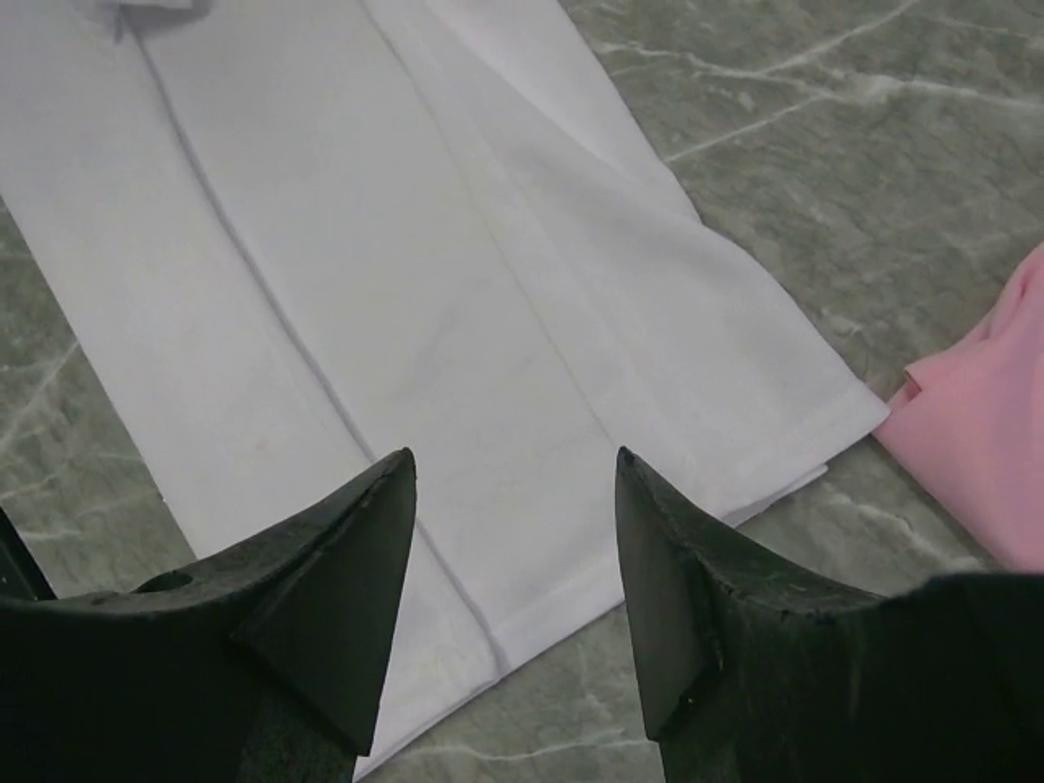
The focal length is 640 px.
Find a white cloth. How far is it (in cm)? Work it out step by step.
Location: (338, 232)
Edges: (126, 423), (619, 99)
Apparent size = sqrt((619 - 126)^2 + (423 - 99)^2) = 590 px
Actual size ≈ 27.1 cm
Distance = focal length * actual size / apparent size = 640 * 27.1 / 590 = 29.4 cm
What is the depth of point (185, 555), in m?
0.287
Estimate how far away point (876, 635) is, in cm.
4.0
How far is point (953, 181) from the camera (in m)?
0.266
